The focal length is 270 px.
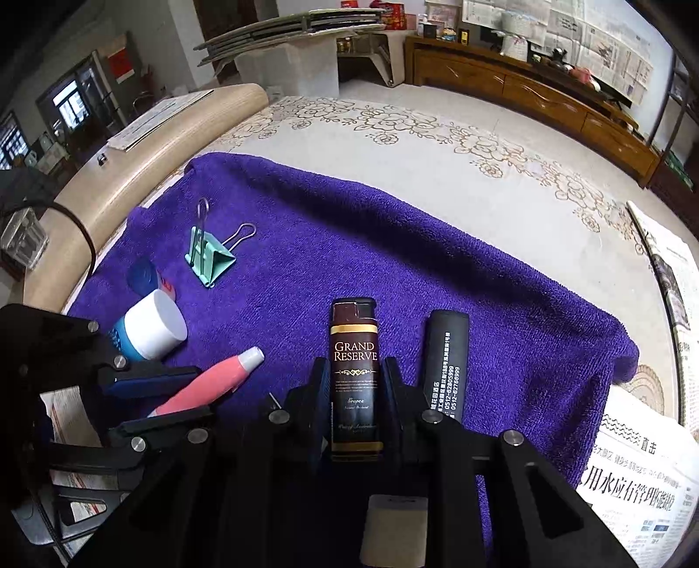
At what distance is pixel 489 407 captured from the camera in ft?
0.366

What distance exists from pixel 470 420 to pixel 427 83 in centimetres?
200.1

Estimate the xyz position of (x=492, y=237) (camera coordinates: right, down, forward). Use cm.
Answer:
(9.8, -4.4, 17.1)

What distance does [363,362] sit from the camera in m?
0.119

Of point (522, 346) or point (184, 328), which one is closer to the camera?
point (522, 346)

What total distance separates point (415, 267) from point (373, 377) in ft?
0.227

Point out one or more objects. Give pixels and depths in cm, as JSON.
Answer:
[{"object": "pink tube", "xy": [210, 380], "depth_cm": 11.8}, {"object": "towel", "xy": [392, 244], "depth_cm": 15.2}, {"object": "beige bench", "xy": [143, 162], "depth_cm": 23.4}, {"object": "black stick", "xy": [446, 362], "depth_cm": 11.6}]

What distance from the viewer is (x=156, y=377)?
10.3cm

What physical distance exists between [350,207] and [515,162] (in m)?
0.202

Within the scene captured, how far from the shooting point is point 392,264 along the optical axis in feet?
0.515

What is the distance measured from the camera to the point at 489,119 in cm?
110.7

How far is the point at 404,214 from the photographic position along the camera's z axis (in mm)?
137

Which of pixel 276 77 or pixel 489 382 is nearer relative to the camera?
pixel 489 382

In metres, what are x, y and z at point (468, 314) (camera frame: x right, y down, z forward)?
(0.058, 0.008, 0.129)

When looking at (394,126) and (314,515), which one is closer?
(314,515)

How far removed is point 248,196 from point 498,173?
0.224 m

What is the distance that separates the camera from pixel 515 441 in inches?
2.47

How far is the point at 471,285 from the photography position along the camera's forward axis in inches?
5.30
